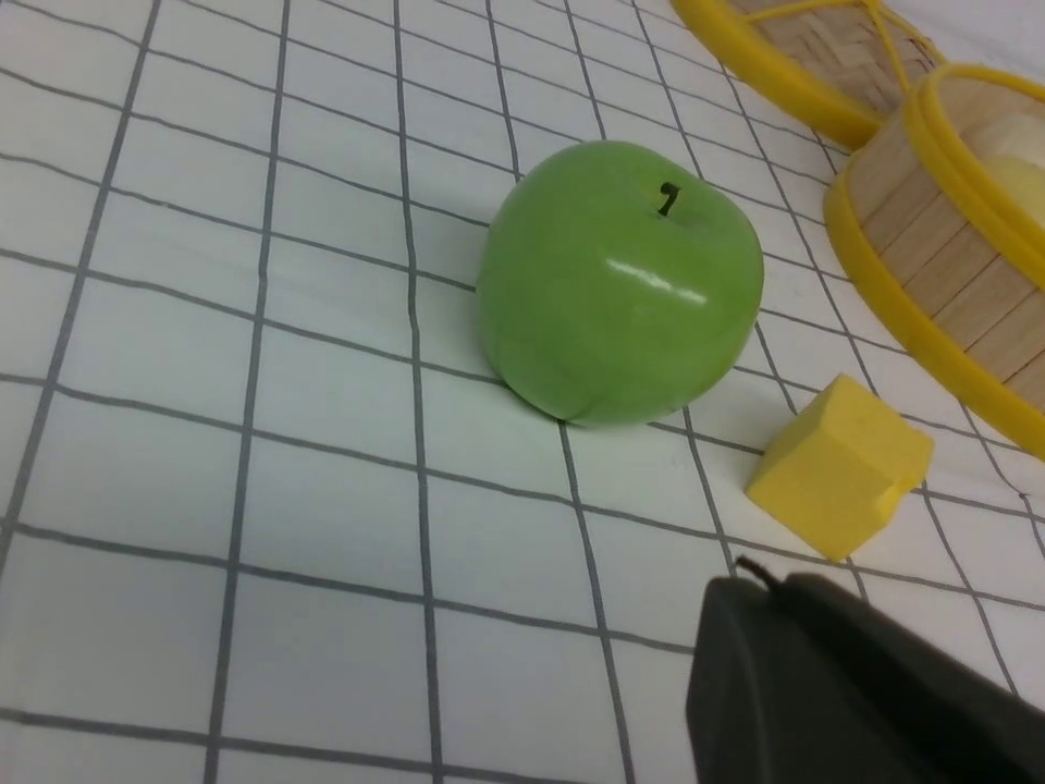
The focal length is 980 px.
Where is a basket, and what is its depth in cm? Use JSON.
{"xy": [961, 273], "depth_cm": 37.9}
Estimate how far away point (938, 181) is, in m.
0.385
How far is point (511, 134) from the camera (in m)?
0.388
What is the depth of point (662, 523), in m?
0.276
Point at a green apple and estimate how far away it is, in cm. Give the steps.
Location: (618, 286)
Opposite edges: (546, 413), (682, 169)
Apparent span = sqrt((682 - 546)^2 + (413 - 169)^2) = 279 px
Physical span ≈ 7.5 cm
Distance from the camera = focal length * physical span / apparent span = 980 * 7.5 / 279 = 26.3 cm
